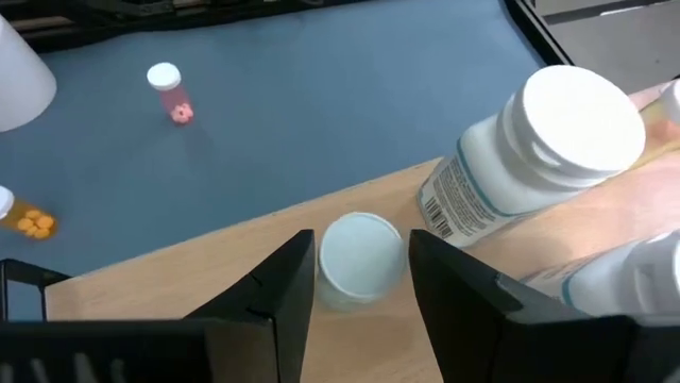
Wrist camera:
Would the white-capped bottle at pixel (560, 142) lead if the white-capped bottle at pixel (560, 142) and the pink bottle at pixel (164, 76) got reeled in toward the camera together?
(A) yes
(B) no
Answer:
A
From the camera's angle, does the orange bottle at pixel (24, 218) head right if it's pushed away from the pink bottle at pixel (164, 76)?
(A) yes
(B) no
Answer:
B
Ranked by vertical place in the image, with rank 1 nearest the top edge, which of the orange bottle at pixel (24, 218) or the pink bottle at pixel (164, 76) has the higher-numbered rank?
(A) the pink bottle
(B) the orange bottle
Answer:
B
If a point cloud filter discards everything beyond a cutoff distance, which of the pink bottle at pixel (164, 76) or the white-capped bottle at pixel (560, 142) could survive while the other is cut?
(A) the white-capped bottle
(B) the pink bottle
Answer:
A
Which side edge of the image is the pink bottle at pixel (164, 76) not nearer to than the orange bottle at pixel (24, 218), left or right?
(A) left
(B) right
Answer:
A
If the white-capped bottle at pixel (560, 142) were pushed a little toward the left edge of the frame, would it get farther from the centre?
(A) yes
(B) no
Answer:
B
